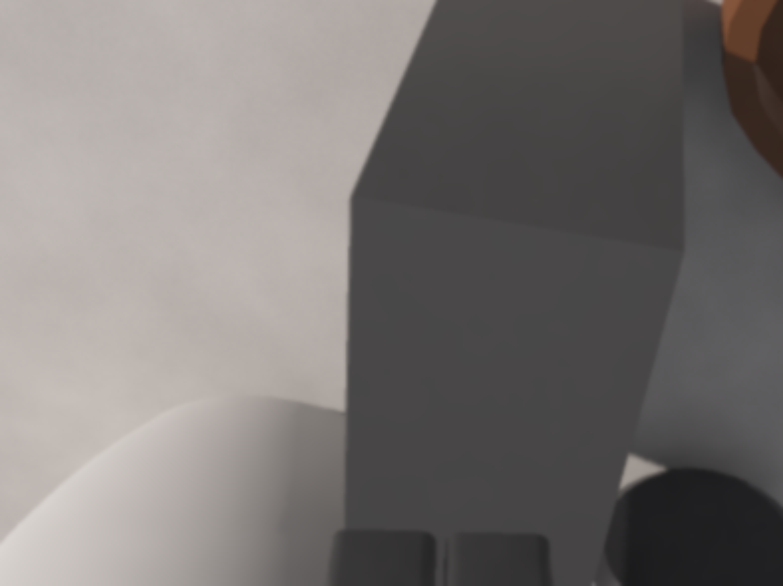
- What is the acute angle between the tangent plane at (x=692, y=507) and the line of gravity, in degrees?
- 0°
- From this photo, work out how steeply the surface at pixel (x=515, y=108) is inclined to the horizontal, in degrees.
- 90°
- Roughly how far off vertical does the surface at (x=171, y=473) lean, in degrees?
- 14°
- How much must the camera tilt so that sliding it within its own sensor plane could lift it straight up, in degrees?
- 48°
